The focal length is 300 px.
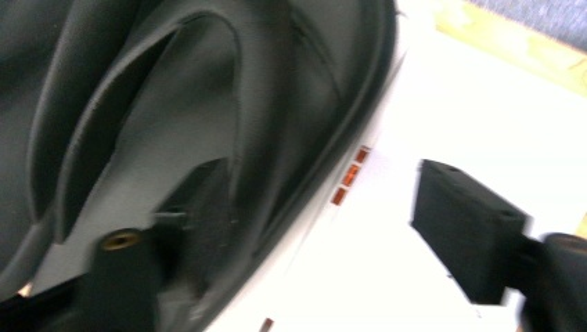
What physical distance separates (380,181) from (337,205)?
0.054 metres

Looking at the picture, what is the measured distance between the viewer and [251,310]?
34.0 centimetres

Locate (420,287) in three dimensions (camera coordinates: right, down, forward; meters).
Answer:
(0.136, 0.130, 0.321)

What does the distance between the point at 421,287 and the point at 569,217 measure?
0.541 feet

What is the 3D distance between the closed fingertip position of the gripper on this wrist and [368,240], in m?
0.241

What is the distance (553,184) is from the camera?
1.013ft

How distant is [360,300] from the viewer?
32.8 cm

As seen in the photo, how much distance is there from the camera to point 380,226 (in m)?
0.329

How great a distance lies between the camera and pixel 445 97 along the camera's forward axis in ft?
1.069

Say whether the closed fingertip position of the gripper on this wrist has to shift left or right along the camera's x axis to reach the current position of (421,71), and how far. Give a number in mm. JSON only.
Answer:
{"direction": "right", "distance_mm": 133}

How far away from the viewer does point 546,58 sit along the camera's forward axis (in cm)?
32.6

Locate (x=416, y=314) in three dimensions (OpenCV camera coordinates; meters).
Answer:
(0.132, 0.160, 0.320)

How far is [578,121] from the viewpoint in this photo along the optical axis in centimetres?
30.8

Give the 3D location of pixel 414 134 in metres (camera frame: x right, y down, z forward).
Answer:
(0.133, -0.034, 0.328)

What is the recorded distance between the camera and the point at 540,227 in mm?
308

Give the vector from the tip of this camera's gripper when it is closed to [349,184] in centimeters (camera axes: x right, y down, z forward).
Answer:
(5.4, 1.5, 22.2)

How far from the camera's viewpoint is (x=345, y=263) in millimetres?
331

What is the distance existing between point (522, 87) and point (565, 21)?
96 mm

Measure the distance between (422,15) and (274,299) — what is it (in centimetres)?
36.2

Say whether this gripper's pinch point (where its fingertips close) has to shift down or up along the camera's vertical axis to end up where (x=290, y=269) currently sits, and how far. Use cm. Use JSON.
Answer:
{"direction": "down", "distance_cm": 11.0}

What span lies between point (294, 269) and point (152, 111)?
24.1 cm

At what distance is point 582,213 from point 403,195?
18.3 cm
